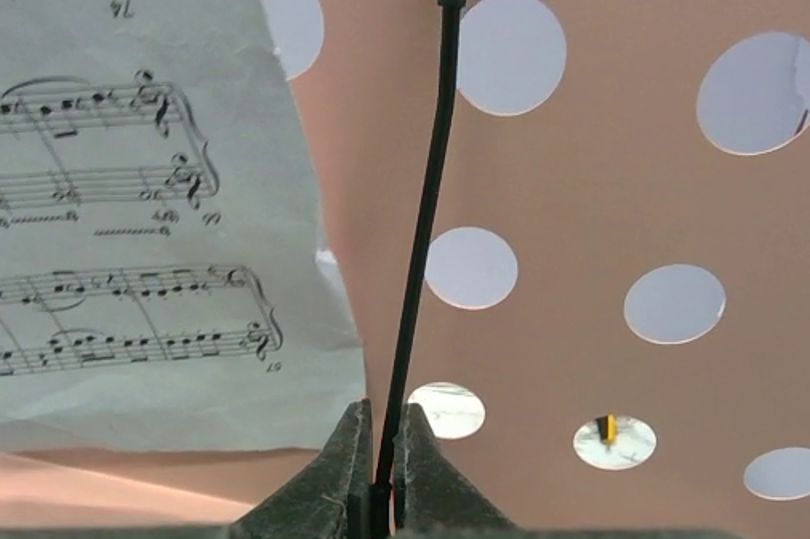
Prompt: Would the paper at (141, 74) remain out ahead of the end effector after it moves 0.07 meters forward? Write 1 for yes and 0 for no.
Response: 0

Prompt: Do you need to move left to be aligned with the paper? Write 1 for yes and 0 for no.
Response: 1

